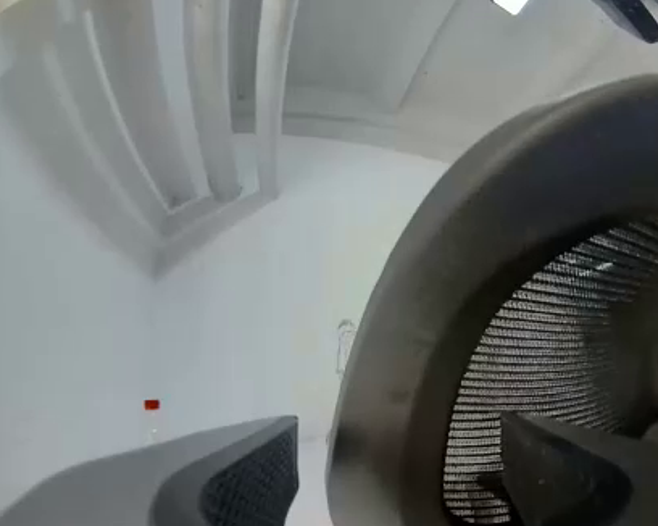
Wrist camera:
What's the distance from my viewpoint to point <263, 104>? about 83.2 centimetres
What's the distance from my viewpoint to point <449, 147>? about 191.1 centimetres
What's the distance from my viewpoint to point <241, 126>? about 158.8 centimetres
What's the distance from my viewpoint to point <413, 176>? about 150.4 centimetres
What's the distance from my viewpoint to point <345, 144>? about 155.1 centimetres
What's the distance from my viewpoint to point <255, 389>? about 85.7 centimetres
